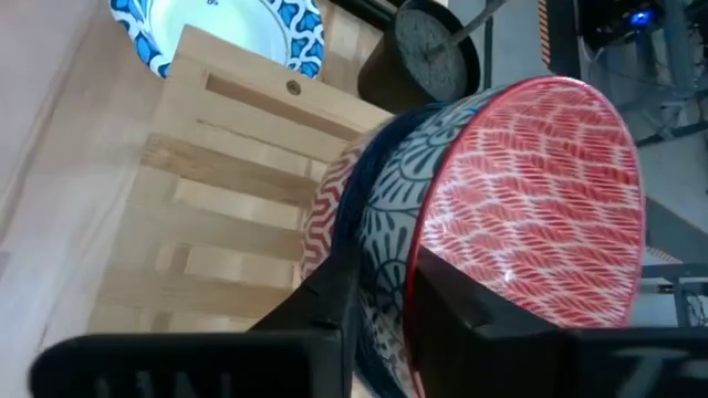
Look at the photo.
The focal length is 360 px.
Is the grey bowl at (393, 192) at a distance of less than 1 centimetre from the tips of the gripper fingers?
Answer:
no
